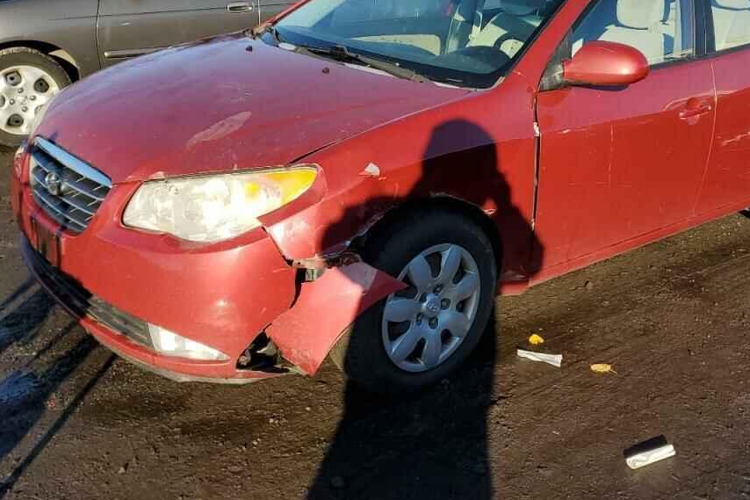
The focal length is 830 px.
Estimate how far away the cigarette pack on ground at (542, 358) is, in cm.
360.4
